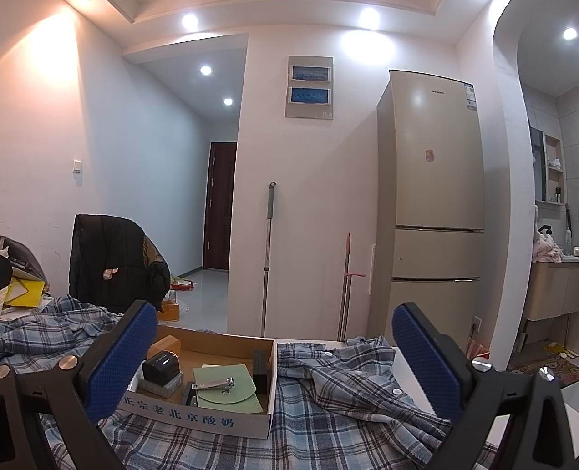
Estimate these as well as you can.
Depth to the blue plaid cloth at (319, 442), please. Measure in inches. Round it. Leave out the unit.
9
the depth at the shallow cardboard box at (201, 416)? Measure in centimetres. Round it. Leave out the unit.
23
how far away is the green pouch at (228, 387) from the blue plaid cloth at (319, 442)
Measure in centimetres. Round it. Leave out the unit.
12
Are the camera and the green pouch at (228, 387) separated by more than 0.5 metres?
No.
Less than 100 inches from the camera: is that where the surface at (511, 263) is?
Yes.
